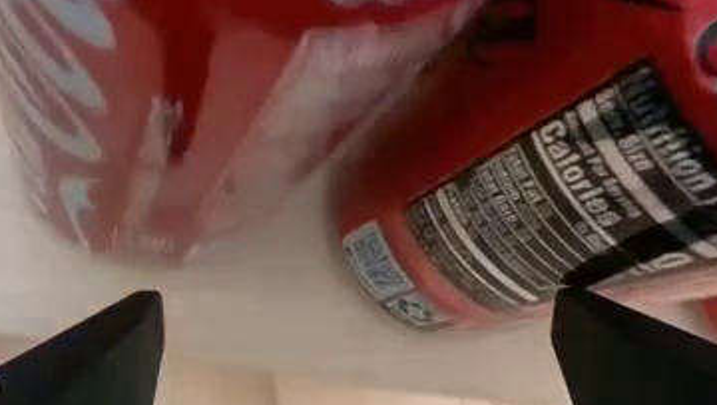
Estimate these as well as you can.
Say the depth of point x=670, y=398. Answer: 8.1 centimeters
Work out whether point x=502, y=18 or point x=200, y=252 is the more distant one. Answer: point x=200, y=252
Depth to point x=92, y=16, please. Answer: 6.1 centimeters
What's the distance to point x=208, y=302 from the camera position? Answer: 15.5 centimeters
Camera distance of point x=373, y=44? Answer: 6.9 centimeters
Depth of point x=56, y=324 from the viewer? Answer: 14.0 centimeters
